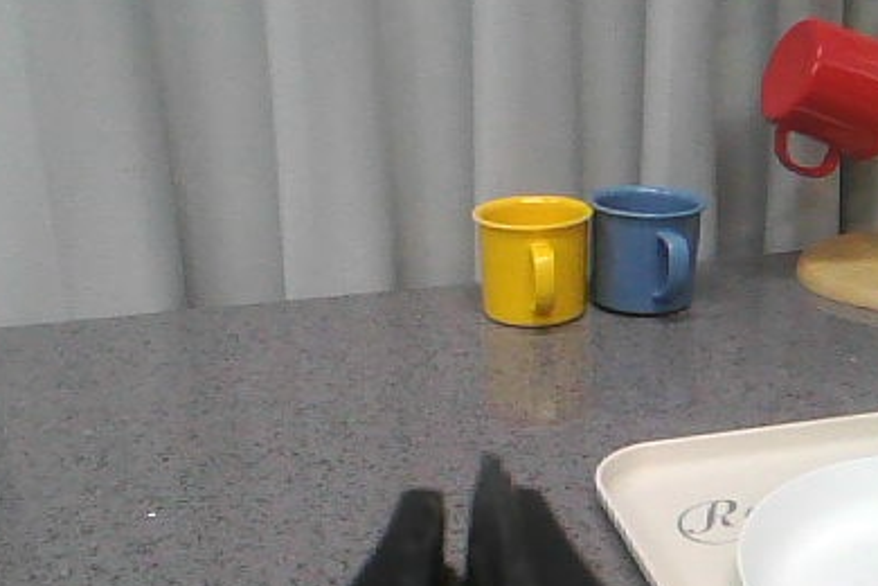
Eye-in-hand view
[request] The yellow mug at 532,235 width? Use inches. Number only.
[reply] 2.6
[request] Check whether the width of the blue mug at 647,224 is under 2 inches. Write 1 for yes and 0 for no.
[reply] 0
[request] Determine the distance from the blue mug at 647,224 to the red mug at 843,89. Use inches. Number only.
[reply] 5.5
